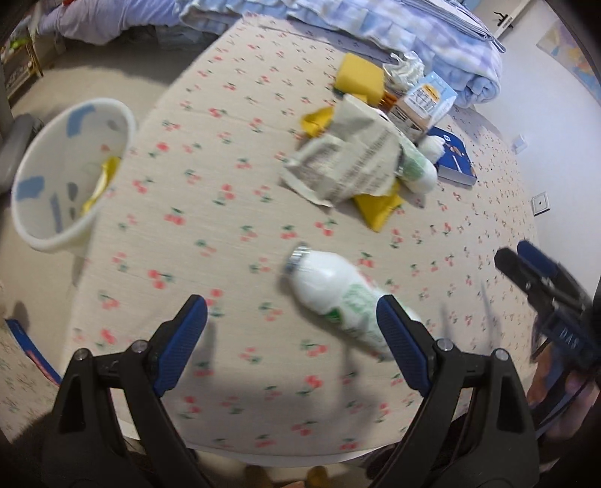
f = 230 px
Operator: Which has the larger distance to the camera, the point at [173, 361] or the point at [329, 392]? Answer in JSON.
Robot: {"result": "point at [329, 392]"}
Operator: Between the point at [231, 339] and the point at [339, 194], what's the distance? (Unit: mm) Answer in JSON.
Robot: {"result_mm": 133}
Operator: Estimate the true distance between the point at [307, 142] and the point at [393, 170]. (Unit: mm) Answer in JSON.
Robot: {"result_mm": 85}
Operator: If I'm looking through this camera, how far away is the point at [307, 142]? (Unit: mm) Answer in JSON.
Robot: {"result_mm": 204}
Operator: Find the depth of the point at [437, 156]. (Unit: mm) Answer in JSON.
Robot: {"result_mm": 222}
